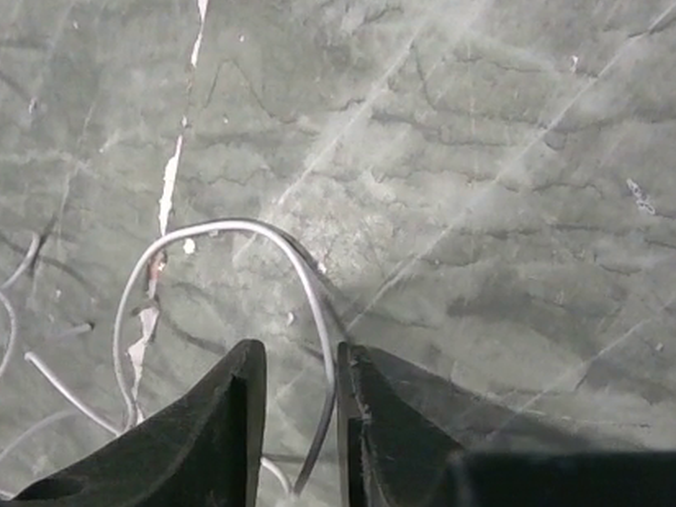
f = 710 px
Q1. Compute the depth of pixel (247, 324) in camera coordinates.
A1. The camera is 16.4 centimeters from pixel (247, 324).

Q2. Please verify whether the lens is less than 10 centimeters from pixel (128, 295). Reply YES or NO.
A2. NO

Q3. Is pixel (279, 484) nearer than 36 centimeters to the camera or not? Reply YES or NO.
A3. YES

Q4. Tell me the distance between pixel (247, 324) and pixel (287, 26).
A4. Just about 6.6 centimeters.

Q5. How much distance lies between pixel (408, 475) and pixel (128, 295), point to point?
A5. Somewhere around 12.2 centimeters.

